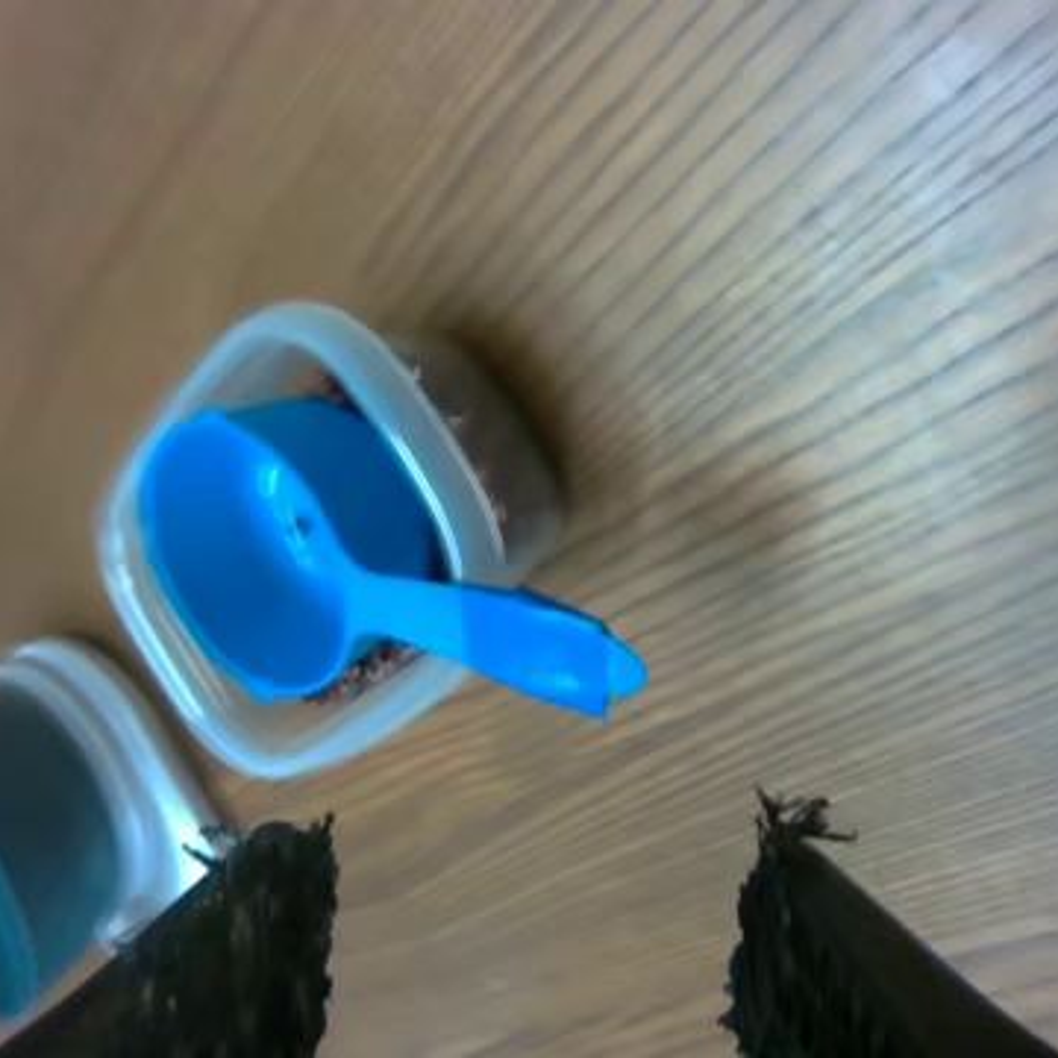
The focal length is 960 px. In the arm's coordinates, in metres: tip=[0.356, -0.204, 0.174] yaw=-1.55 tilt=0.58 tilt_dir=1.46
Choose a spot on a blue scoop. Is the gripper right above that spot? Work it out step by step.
Blue scoop: at (283, 606)
Spot straight below the gripper: (950, 454)
Error right in the picture ~ -0.185 m
Error up in the picture ~ -0.068 m
Picture right, in the arm's axes = (cos(yaw), sin(yaw)) = (cos(-1.55), sin(-1.55)) = (0.021, -1.000)
Picture up, in the arm's axes = (-sin(yaw), cos(yaw)) = (1.000, 0.021)
Move = error right * picture right + error up * picture up = -0.185 * (0.021, -1.000) + (-0.068) * (1.000, 0.021) = (-0.072, 0.184) m
Goal = tip + move = (0.356, -0.204) + (-0.072, 0.184) = (0.284, -0.020) m
Distance to move = sqrt((-0.072)**2 + 0.184**2) = 0.198 m
Lined up (within 0.02 m)? 0.198 >= 0.02, so no
